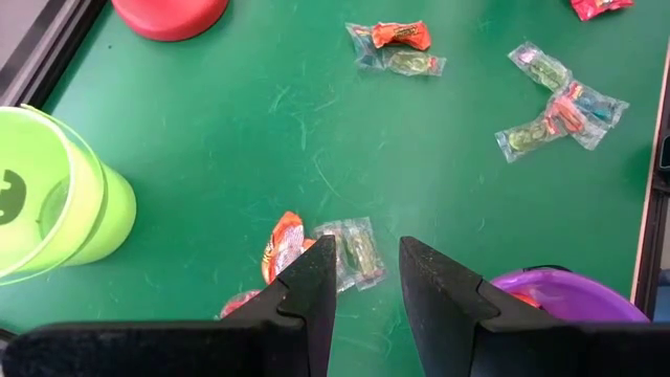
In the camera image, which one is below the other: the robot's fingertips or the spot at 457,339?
the spot at 457,339
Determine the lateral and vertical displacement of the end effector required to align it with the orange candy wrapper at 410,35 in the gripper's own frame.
right 7.8 cm and up 9.5 cm
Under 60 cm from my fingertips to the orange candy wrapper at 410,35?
yes
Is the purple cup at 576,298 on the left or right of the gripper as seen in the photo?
right
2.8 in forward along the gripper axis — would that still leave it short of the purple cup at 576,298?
yes
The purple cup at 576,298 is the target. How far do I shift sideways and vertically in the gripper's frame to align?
right 16.4 cm and down 10.3 cm
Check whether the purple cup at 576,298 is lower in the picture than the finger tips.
yes
